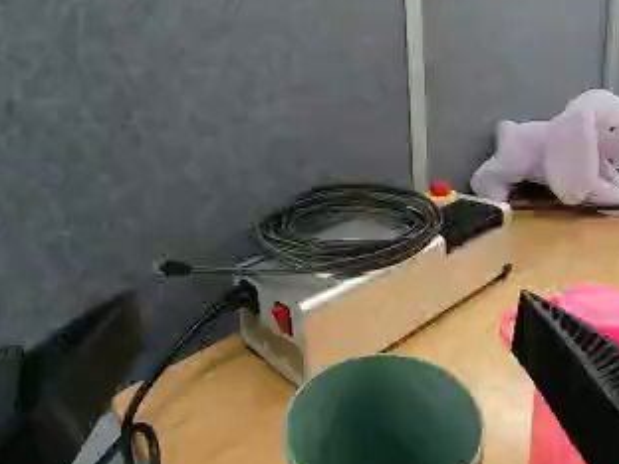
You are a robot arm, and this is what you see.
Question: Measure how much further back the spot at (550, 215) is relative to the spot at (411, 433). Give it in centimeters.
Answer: About 54.1 cm

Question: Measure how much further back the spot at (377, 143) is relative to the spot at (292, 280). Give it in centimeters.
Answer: About 25.3 cm

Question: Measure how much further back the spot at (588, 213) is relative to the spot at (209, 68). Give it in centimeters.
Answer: About 27.2 cm

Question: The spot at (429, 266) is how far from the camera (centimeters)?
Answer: About 52.2 cm

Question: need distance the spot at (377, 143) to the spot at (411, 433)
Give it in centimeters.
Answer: About 52.8 cm

